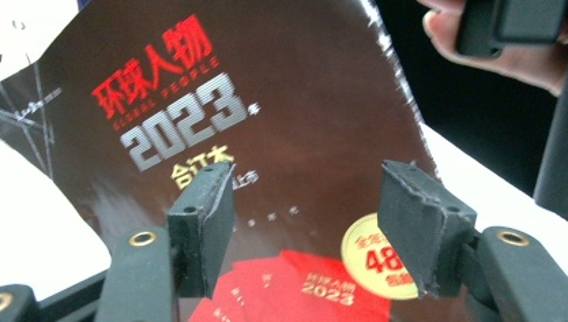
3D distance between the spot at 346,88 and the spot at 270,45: 3 cm
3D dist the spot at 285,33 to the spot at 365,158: 6 cm
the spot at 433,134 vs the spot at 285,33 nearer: The spot at 285,33
